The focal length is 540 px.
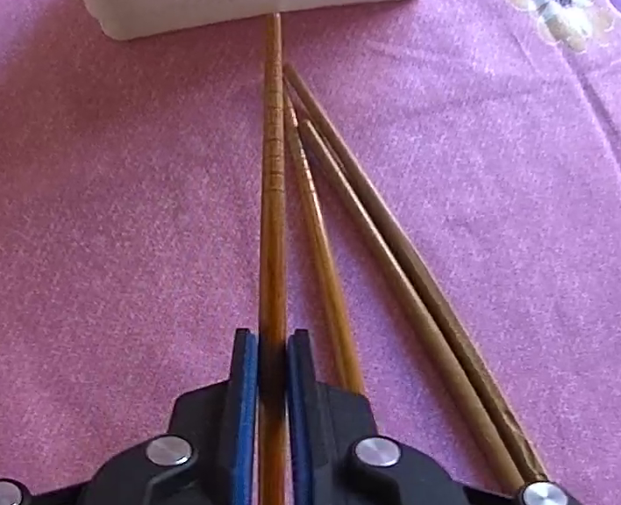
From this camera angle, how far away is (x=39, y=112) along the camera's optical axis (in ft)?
0.559

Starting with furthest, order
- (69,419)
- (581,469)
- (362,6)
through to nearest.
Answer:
1. (362,6)
2. (581,469)
3. (69,419)

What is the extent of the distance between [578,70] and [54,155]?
8.48 inches

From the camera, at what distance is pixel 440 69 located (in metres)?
0.196

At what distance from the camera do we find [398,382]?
17.1cm

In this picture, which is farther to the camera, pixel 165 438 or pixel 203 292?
pixel 203 292

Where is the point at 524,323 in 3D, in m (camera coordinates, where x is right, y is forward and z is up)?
(0.077, 0.181, -0.026)

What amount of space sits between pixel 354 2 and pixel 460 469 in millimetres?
175

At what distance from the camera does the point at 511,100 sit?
19.9 centimetres

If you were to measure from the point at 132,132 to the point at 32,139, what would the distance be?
0.037 m

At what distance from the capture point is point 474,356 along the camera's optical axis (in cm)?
17.4

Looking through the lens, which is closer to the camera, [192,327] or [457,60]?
[192,327]

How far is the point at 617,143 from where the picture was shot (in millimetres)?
203

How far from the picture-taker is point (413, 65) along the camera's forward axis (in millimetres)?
195

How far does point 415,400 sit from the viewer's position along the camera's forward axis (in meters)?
0.170

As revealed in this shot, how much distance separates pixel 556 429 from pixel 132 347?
15.0 cm

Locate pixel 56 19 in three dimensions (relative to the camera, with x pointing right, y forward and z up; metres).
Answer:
(-0.098, 0.179, 0.090)

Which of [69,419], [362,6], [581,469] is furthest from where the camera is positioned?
[362,6]

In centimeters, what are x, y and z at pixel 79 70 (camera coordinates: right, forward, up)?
(-8.4, 17.6, 6.6)

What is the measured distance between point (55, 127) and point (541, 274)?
182 mm

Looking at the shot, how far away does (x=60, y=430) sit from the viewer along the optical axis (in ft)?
0.498

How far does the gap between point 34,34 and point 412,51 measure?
148mm

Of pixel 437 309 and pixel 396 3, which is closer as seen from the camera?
pixel 437 309
